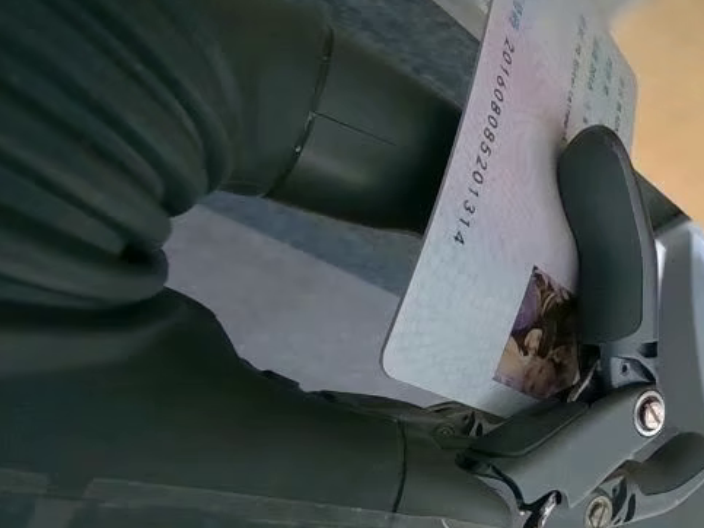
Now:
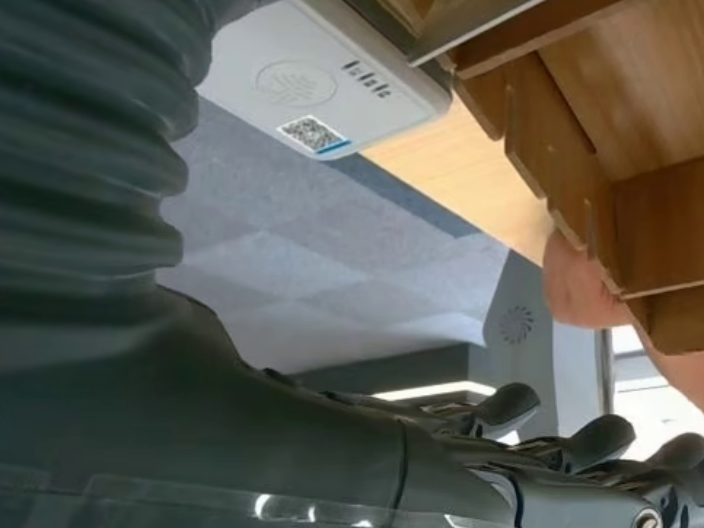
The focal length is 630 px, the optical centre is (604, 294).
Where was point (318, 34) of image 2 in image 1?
out of view
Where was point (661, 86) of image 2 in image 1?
out of view
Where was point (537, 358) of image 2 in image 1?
[703, 481]
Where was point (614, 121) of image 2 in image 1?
out of view
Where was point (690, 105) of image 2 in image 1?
out of view
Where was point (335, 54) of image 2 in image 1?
out of view
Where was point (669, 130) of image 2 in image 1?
out of view
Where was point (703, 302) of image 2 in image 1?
out of view
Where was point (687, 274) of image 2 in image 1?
out of view
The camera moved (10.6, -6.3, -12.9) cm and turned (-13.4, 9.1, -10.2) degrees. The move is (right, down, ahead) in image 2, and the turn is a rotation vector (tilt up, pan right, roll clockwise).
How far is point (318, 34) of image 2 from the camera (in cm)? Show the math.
Same point in image 1: out of view, so can't triangulate
Depth ≈ 23.7 cm
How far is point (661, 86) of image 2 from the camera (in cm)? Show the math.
Same point in image 1: out of view, so can't triangulate
Depth ≈ 22.8 cm
